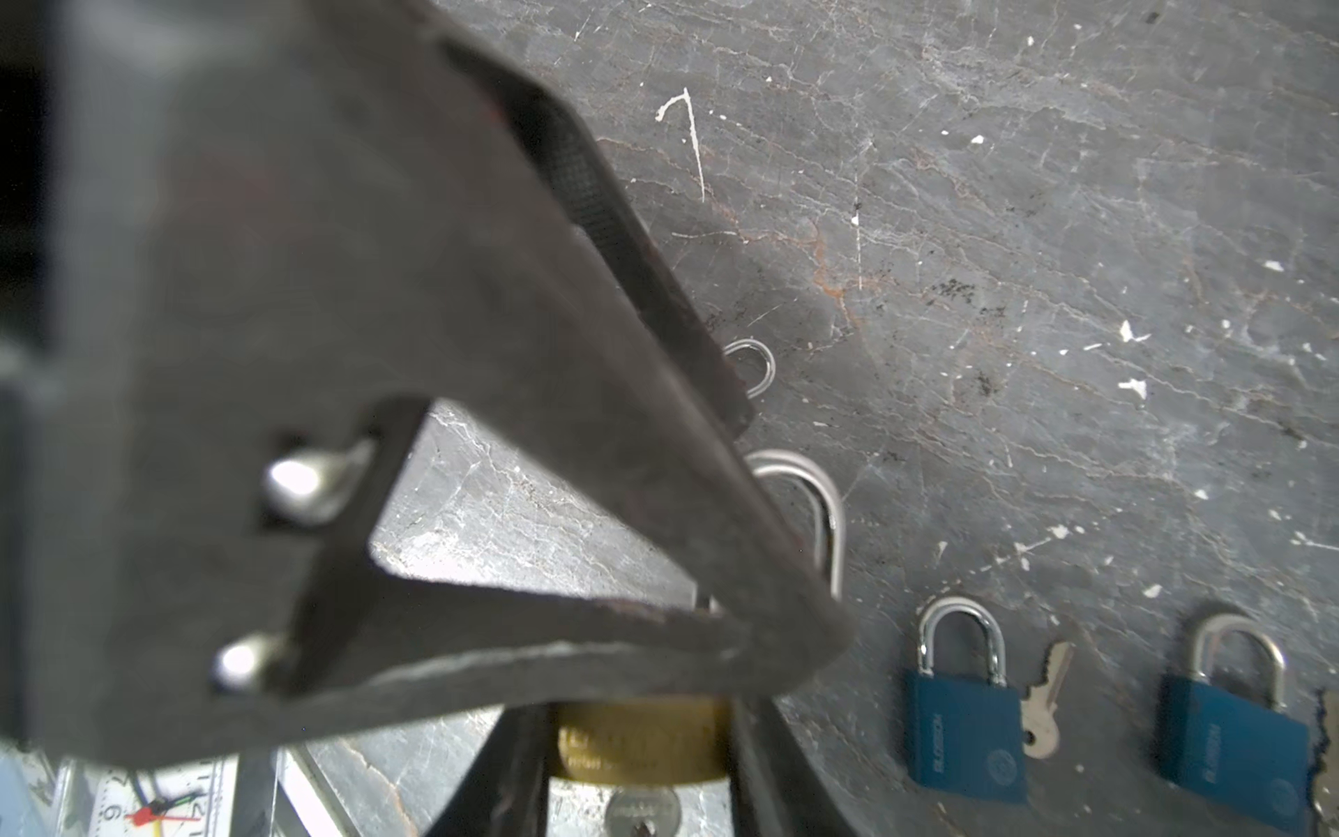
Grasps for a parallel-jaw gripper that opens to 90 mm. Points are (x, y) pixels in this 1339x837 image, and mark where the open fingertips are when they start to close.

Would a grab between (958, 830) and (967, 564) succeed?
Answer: Yes

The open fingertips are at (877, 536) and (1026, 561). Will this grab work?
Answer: No

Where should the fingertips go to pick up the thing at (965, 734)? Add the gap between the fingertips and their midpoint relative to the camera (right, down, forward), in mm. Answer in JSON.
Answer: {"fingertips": [[875, 672], [1035, 702]], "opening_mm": 59, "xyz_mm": [121, 97, 180]}

